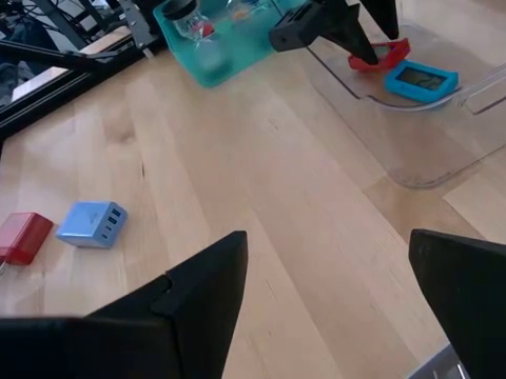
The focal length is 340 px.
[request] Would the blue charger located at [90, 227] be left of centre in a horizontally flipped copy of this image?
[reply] no
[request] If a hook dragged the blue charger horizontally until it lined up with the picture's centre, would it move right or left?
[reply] right
